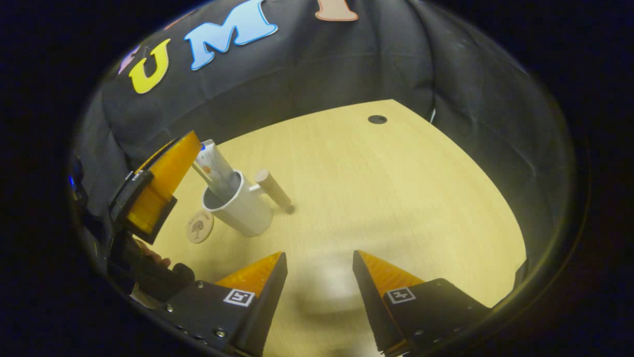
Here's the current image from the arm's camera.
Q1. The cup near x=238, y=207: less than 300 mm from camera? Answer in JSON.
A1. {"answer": true}

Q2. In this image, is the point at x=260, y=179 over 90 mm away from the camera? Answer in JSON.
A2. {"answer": true}

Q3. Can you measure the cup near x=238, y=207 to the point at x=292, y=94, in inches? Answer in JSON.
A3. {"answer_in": 17.5}

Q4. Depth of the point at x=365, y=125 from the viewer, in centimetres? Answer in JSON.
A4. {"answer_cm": 39.7}

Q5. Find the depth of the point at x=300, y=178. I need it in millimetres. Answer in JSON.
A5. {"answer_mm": 314}

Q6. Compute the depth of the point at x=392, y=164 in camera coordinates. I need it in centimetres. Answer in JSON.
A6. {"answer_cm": 28.7}

